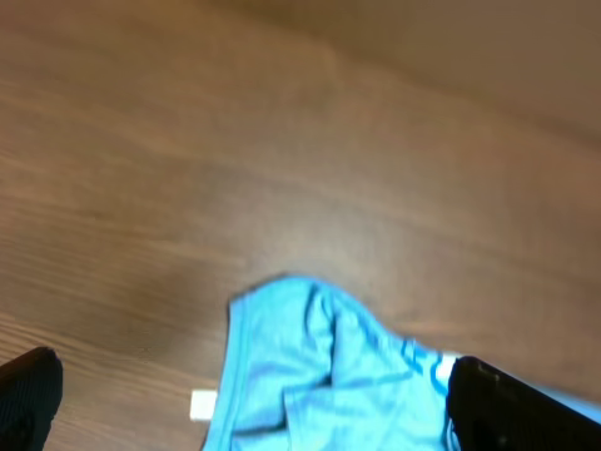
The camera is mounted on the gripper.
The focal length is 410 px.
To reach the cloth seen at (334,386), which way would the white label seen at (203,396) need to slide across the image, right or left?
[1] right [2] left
[1]
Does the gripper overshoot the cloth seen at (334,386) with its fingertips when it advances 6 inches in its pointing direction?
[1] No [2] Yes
[1]
